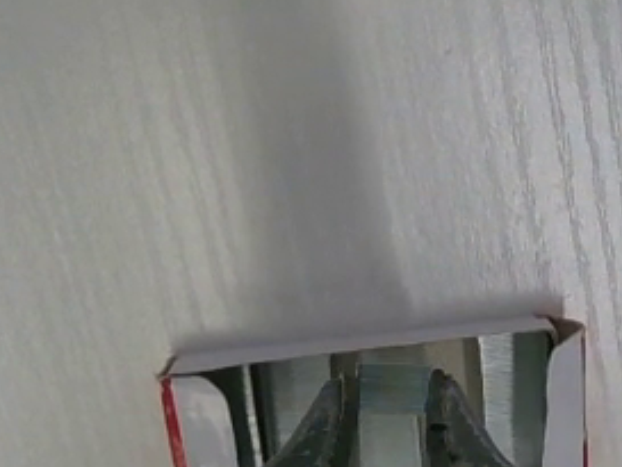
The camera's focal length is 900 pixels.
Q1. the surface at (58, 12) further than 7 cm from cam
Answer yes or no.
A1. yes

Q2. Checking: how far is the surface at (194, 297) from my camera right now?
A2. about 15.8 cm

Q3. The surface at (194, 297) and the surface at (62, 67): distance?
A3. about 4.3 cm

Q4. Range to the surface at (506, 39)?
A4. about 14.4 cm

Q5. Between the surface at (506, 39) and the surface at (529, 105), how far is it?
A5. about 1.2 cm

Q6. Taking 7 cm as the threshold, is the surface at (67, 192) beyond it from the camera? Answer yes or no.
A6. yes

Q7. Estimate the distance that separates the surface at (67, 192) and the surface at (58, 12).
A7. about 2.9 cm

